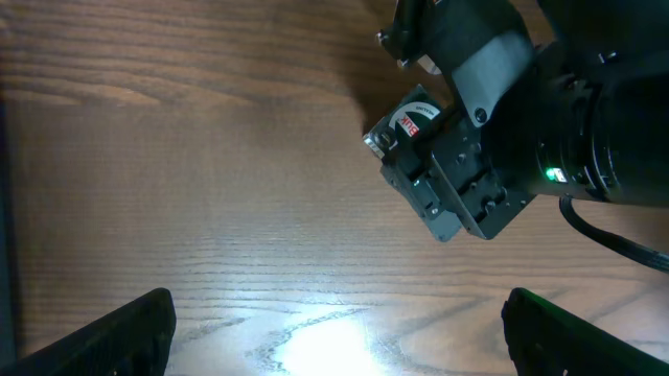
The camera is separated from the spot at x=428, y=313 by 0.312 m.
Looking through the camera, the spot at x=13, y=126 is about 0.264 m away.
Looking at the spot at x=578, y=183 and the spot at x=476, y=196, the one further back is the spot at x=476, y=196.
The camera sees the spot at x=366, y=282 at a depth of 0.304 m.
Judging by eye, the spot at x=10, y=111 is 0.263 m from the camera.
Relative to the camera, the spot at x=243, y=256 sits at a depth of 0.289 m.
A string stretched from the spot at x=13, y=126 to the spot at x=243, y=256 would measure 0.206 m.
